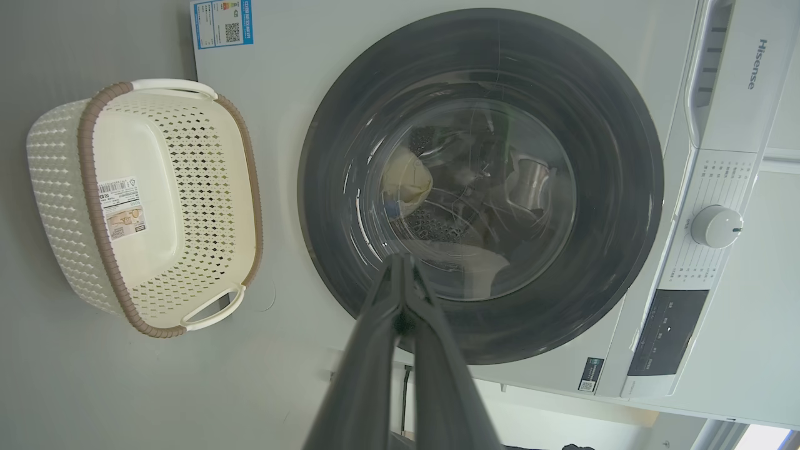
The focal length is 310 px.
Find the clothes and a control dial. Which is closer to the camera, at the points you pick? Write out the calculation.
Clothes: pixel (406, 180), depth ≈ 51.5 cm
Control dial: pixel (716, 226), depth ≈ 35.5 cm
Depths: 35.5 < 51.5
Closer to the camera: control dial
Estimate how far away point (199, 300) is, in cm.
42.4
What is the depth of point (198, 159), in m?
0.474
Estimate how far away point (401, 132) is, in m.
0.455
